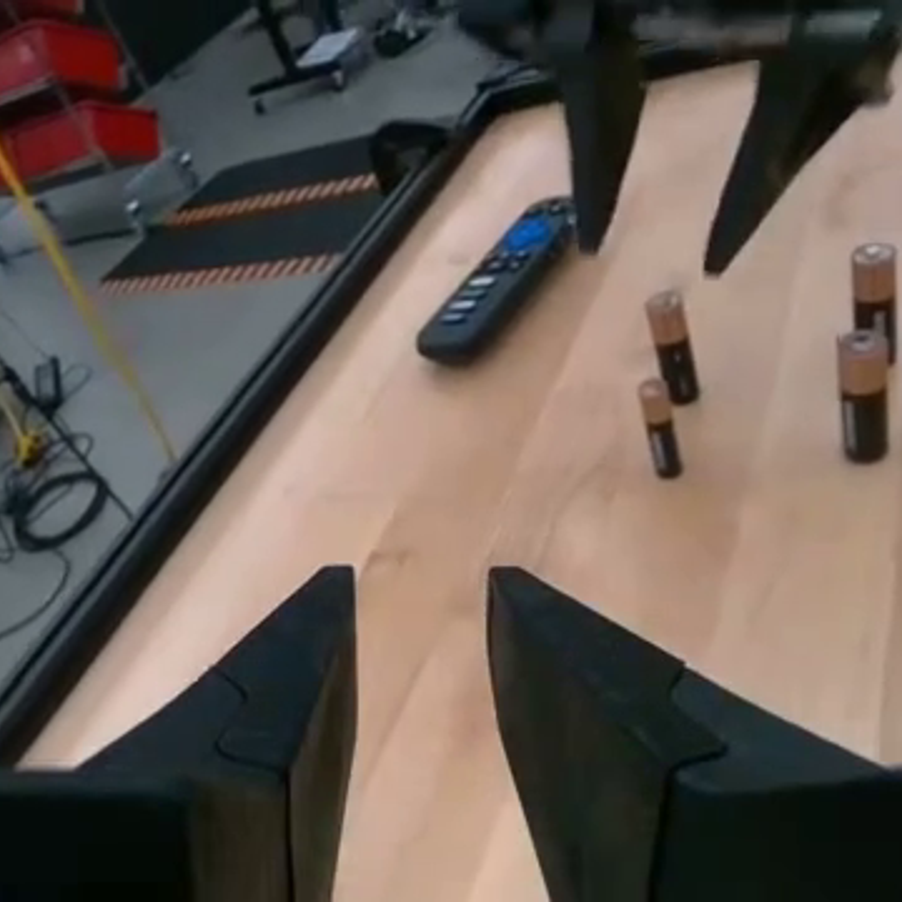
Prompt: With view-space z negative in front of the camera, would the black-and-copper battery near <863, 347> or the black remote have a z of smaller magnitude? Answer the black-and-copper battery near <863, 347> or the black remote.
Response: the black-and-copper battery

Prompt: If the camera faces along -z, as in OpenGL, which would have the larger z coordinate, the black-and-copper battery near <863, 347> or the black remote?
Response: the black-and-copper battery

Prompt: To slide the black-and-copper battery near <863, 347> to the nearest side edge of the photo, which way should it move, right or left?
Response: right

Prompt: Would a gripper moving from the black-and-copper battery near <863, 347> to the dark battery near <667, 311> need to go rightward in the frame?
Response: no

Prompt: A person stands across from the camera looking straight at it. To that person, is the black remote on the right or left side of the dark battery near <667, 311>?
Response: right

